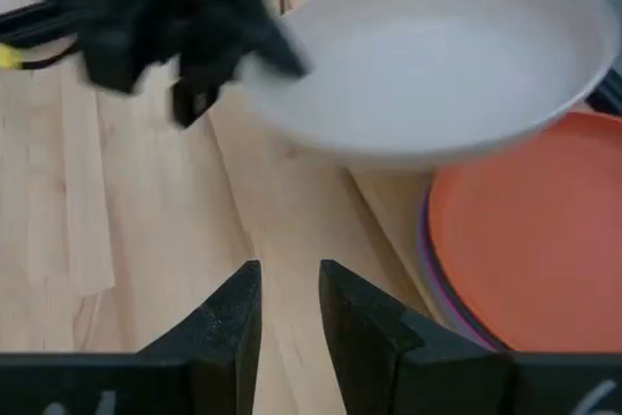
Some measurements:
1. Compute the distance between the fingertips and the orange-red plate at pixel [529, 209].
approximately 0.253m
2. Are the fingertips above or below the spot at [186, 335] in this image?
above
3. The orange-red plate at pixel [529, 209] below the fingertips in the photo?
no
